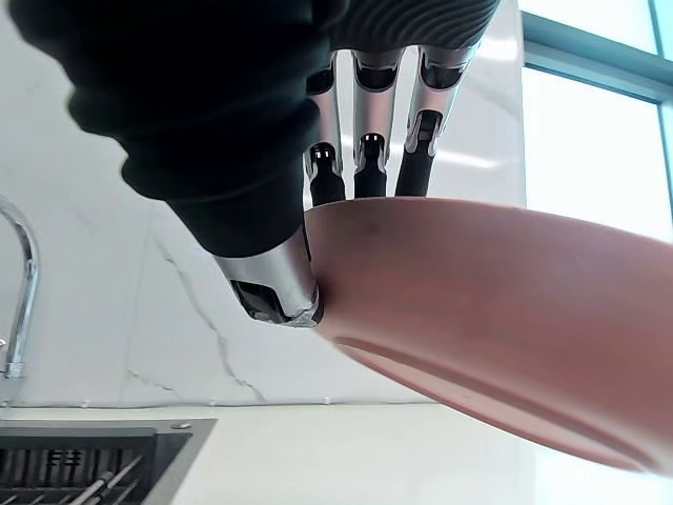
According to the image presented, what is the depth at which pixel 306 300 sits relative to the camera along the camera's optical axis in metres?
0.077

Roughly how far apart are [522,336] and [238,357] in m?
0.494

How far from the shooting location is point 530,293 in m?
0.062

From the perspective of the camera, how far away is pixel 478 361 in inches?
2.79

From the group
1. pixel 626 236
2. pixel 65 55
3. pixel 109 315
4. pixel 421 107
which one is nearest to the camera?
pixel 65 55

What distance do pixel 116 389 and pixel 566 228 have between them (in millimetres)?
565

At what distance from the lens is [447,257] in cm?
6.8

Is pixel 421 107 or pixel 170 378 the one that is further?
pixel 170 378

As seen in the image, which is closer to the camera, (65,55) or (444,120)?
(65,55)

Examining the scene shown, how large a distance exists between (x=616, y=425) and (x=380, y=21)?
0.303 ft

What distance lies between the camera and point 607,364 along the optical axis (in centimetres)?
5.8

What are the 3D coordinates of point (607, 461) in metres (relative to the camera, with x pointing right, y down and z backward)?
(0.095, 0.067, -0.106)

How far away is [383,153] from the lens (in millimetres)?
136

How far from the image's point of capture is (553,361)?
0.063 meters

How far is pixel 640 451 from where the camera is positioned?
6.5cm

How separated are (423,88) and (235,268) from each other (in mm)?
97

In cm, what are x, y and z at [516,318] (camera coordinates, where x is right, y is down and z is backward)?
(3.8, 1.0, -6.4)

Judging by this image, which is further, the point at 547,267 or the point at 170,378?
the point at 170,378

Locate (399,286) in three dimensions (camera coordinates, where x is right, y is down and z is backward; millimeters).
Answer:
(17, 5, -76)

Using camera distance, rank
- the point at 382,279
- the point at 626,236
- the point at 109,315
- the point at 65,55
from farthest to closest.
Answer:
the point at 109,315 > the point at 382,279 > the point at 626,236 > the point at 65,55

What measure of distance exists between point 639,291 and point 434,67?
8.2 cm

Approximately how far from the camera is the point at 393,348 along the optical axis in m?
0.086
